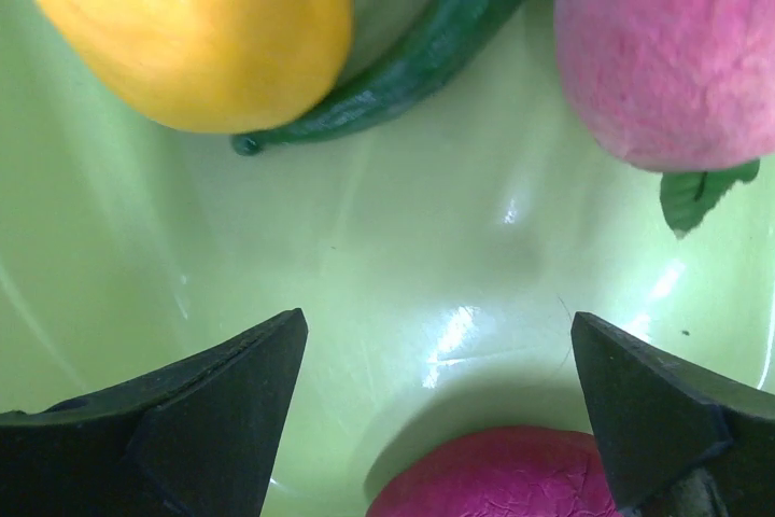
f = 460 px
Q: One statement says the yellow lemon is right of the image centre; another says it is left. Which should be accepted, the second or the first?
A: the second
Q: Suppose I rotate this shot 90° counterclockwise to make it portrait. Will the dark green pod sit higher or lower in the frame than the yellow lemon?
A: higher
